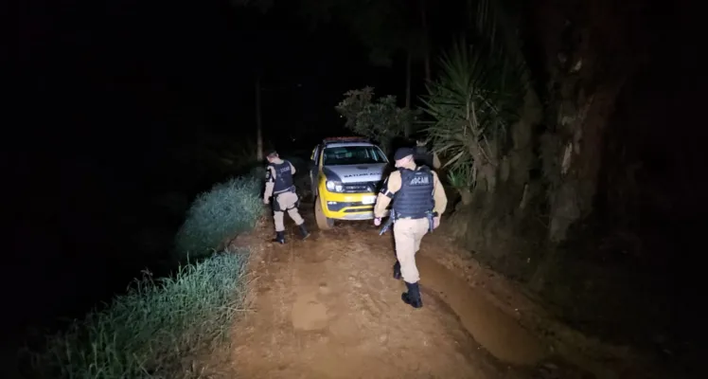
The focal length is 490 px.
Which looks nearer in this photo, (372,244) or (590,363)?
(590,363)

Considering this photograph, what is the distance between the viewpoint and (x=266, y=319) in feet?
18.5

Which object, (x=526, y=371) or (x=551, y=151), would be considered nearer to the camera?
(x=526, y=371)

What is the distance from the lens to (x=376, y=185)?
29.7 ft

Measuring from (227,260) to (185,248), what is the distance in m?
3.68

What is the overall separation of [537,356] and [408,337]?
136cm

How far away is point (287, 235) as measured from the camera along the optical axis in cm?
960

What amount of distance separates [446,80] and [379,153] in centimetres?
255

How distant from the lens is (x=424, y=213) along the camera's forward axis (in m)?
5.85

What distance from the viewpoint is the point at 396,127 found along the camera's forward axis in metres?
17.1

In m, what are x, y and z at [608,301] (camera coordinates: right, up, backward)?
(2.78, -1.23, -5.40)

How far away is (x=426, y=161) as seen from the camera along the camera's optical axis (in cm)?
1055

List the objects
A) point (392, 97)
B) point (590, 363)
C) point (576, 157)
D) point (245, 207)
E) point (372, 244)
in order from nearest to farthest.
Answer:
point (590, 363) → point (576, 157) → point (372, 244) → point (245, 207) → point (392, 97)

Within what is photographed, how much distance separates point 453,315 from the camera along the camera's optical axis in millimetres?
5977

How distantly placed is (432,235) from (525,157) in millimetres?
2335

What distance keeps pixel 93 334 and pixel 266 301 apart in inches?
79.5

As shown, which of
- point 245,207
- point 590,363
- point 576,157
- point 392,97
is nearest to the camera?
point 590,363

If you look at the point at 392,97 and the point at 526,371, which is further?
the point at 392,97

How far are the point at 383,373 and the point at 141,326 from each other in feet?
7.88

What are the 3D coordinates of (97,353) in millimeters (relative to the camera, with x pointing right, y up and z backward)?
(-2227, -1423, -4273)

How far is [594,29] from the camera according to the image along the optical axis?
5906 mm

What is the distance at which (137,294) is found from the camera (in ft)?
18.9

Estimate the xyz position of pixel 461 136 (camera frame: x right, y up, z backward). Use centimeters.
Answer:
(186, 91, -854)
